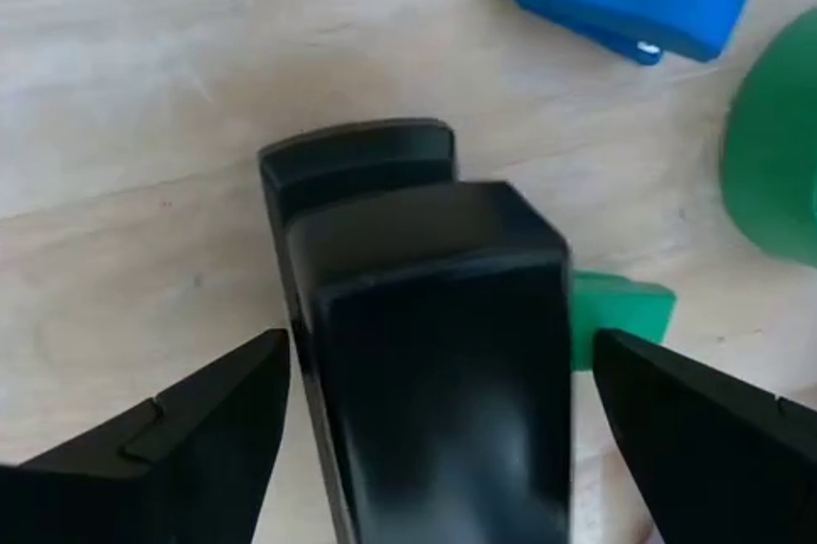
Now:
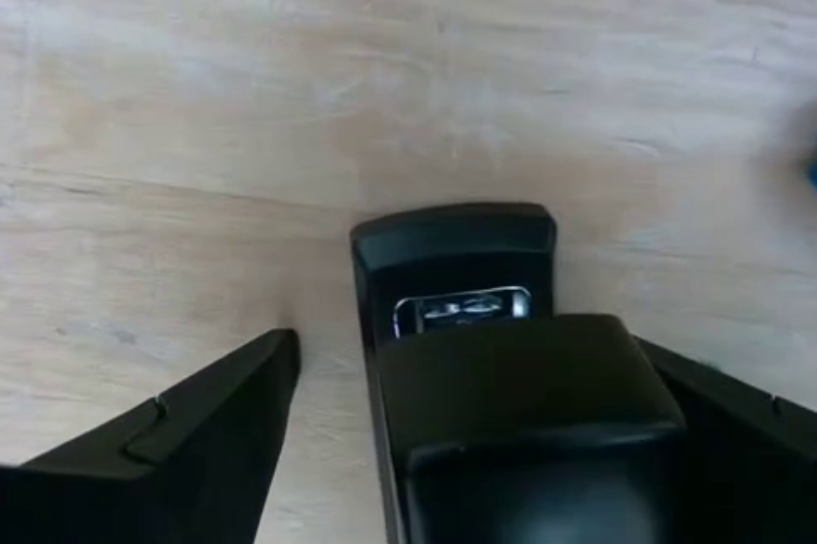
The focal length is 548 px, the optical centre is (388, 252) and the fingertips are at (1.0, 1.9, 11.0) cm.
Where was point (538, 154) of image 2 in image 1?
[244, 73]
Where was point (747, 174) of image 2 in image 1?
[463, 20]
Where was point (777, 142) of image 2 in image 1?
out of view
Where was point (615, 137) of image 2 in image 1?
[314, 31]
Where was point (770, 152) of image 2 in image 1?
out of view
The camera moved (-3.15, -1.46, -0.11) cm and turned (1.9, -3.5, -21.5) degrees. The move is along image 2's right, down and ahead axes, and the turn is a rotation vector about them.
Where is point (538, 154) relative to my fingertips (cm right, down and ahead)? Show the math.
Same point in image 1: (244, 73)
Lens distortion: small
Corrected for the turn = (244, 73) rotated by (-1.9, 3.5, 21.5) degrees = (350, 61)
Disparity in x = 350 − 538 = -188 px
Pixels from centre = 350 − 388 = -38 px
Depth = (focal length × move right − pixels from centre × move ahead) / disparity = (548 × (-3.15) − (-38) × (-0.11)) / (-188) = (-1726.2 − 4.18) / (-188) = -1730.38 / (-188) = 9.2 cm
Right of the camera = (x − centre x) × depth / focal length = (538 − 388) × 9.2 / 548 = 2.5 cm
Down from the camera = (y − centre y) × depth / focal length = (154 − 252) × 9.2 / 548 = -1.6 cm
Offset = (right, down, depth) − fingertips = (2.5, -1.6, 9.2) − (1.0, 1.9, 11.0) = (1.5, -3.5, -1.8) cm
Between the fingers? no
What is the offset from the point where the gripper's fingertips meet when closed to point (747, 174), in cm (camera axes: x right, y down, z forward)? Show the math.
Same point in image 1: (463, 20)
Lens distortion: small
Corrected for the turn = (463, 20) rotated by (-1.9, 3.5, 21.5) degrees = (573, 87)
Disparity in x = 573 − 747 = -174 px
Pixels from centre = 573 − 388 = 185 px
Depth = (focal length × move right − pixels from centre × move ahead) / disparity = (548 × (-3.15) − 185 × (-0.11)) / (-174) = (-1726.2 − (-20.35)) / (-174) = -1705.85 / (-174) = 9.8 cm
Right of the camera = (x − centre x) × depth / focal length = (747 − 388) × 9.8 / 548 = 6.4 cm
Down from the camera = (y − centre y) × depth / focal length = (174 − 252) × 9.8 / 548 = -1.4 cm
Offset = (right, down, depth) − fingertips = (6.4, -1.4, 9.8) − (1.0, 1.9, 11.0) = (5.4, -3.3, -1.2) cm
Between the fingers? no
